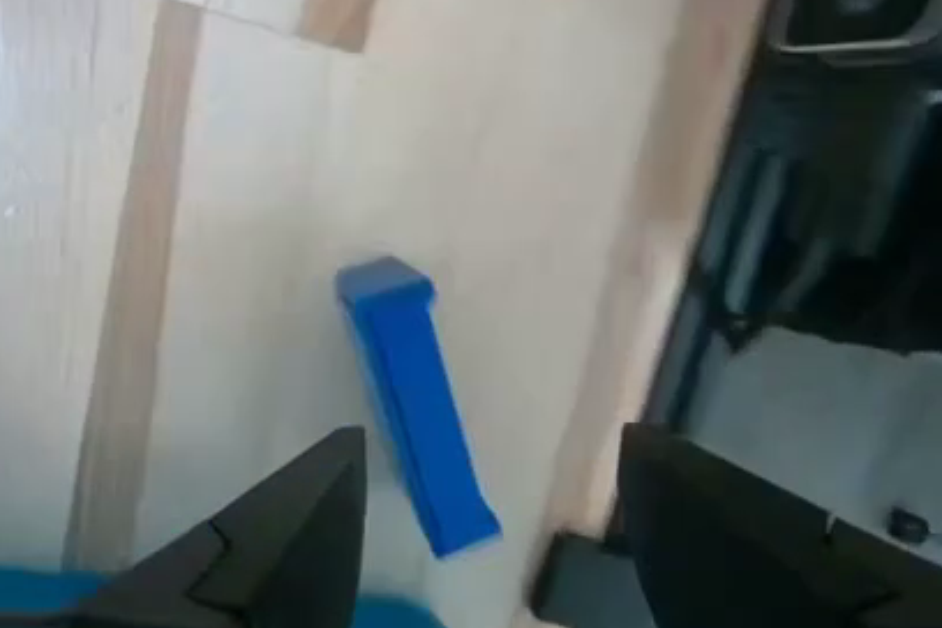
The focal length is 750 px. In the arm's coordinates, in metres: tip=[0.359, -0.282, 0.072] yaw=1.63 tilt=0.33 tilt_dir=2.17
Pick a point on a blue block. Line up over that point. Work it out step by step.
Blue block: at (386, 294)
Going straight down, the gripper lands at: (420, 382)
Error right in the picture: about -0.007 m
Error up in the picture: about 0.018 m
Picture right, in the arm's axes = (cos(yaw), sin(yaw)) = (cos(1.63), sin(1.63)) = (-0.059, 0.998)
Picture up, in the arm's axes = (-sin(yaw), cos(yaw)) = (-0.998, -0.059)
Move = error right * picture right + error up * picture up = -0.007 * (-0.059, 0.998) + 0.018 * (-0.998, -0.059) = (-0.018, -0.008) m
New position = tip + move = (0.359, -0.282) + (-0.018, -0.008) = (0.341, -0.290) m
Length of the move = sqrt((-0.018)^2 + (-0.008)^2) = 0.01970 m
Lined up before the move (within 0.02 m)? 0.01970 < 0.02, so yes
